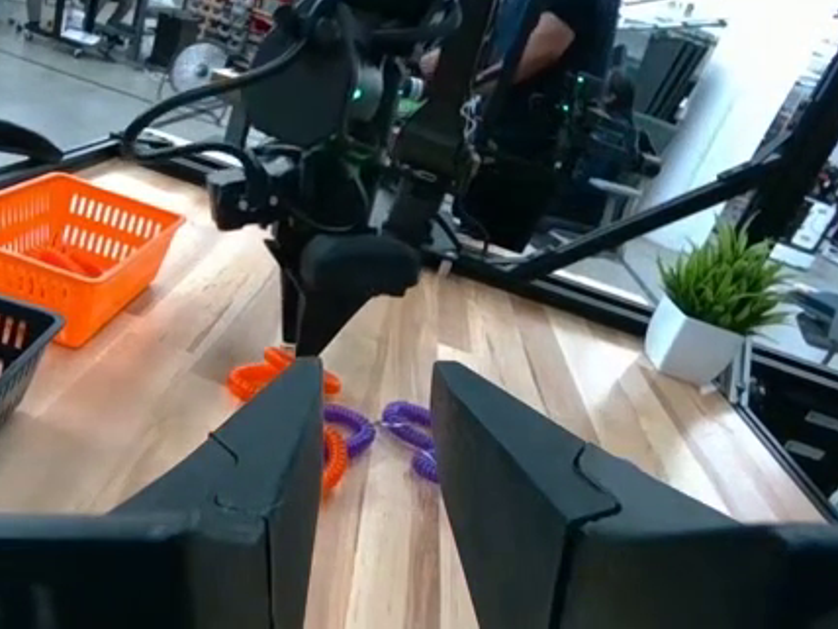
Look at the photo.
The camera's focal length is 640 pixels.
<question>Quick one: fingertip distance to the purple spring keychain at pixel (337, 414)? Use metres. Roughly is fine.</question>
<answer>0.30</answer>
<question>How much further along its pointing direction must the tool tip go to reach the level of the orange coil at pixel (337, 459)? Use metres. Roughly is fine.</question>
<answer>0.20</answer>
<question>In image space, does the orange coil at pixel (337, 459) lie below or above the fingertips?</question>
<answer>below</answer>
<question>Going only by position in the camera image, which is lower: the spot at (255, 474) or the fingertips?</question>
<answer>the spot at (255, 474)</answer>
